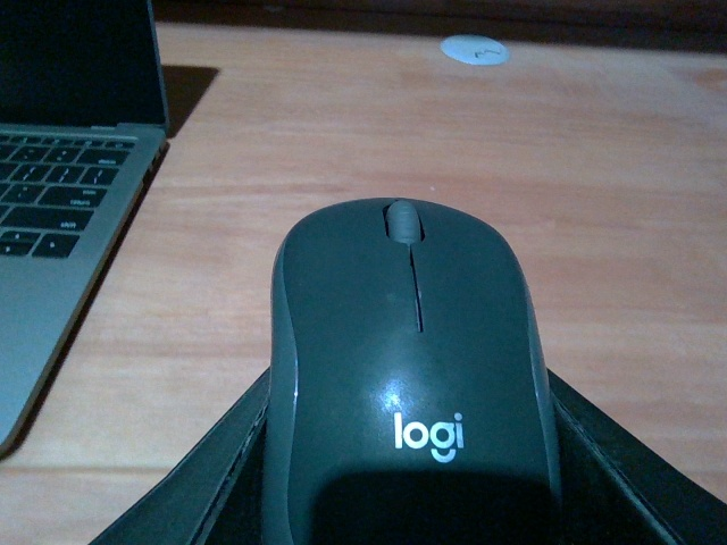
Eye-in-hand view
- Tell me the distance from the camera to the small white disc @ (476,48).
- Maybe 46.5 cm.
- Point (17,174): how much farther than the mouse @ (409,319)?
- Just about 17.6 cm.
- Give me the depth of point (339,162).
- It's about 31.0 cm away.
- In terms of distance from the camera, by what margin does point (653,307) exceed point (365,217)?
- My estimate is 13.8 cm.
- 10 cm: is point (123,266) farther than that from the camera? Write 1 for yes and 0 for no.
- 1
- what depth is point (506,292) at
- Point (506,292) sits about 9.0 cm away.
- What's the range from the camera to point (182,251)?
- Depth: 24.1 cm.
